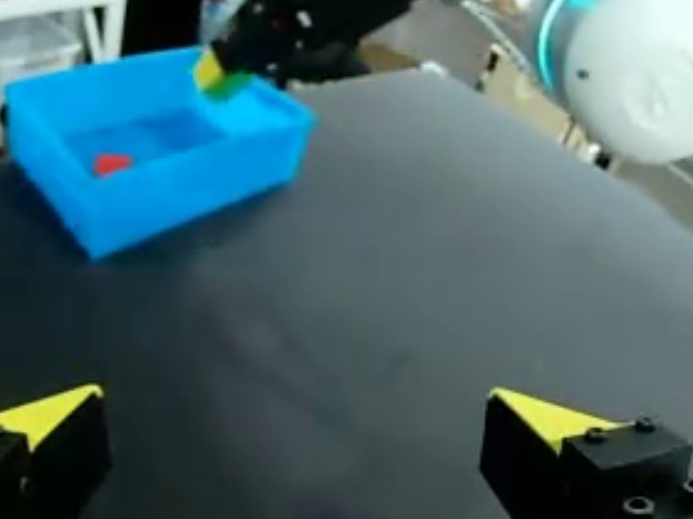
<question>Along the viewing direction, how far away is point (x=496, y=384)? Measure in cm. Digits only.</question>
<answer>37.7</answer>
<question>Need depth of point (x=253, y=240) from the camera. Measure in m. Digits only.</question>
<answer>0.414</answer>
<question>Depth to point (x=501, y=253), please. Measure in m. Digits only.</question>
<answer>0.513</answer>
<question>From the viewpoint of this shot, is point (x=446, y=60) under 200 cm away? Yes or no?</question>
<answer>No</answer>
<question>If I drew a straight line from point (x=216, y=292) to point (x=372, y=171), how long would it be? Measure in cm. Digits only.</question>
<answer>26.0</answer>
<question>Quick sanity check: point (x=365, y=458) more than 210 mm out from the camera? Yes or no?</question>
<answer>Yes</answer>
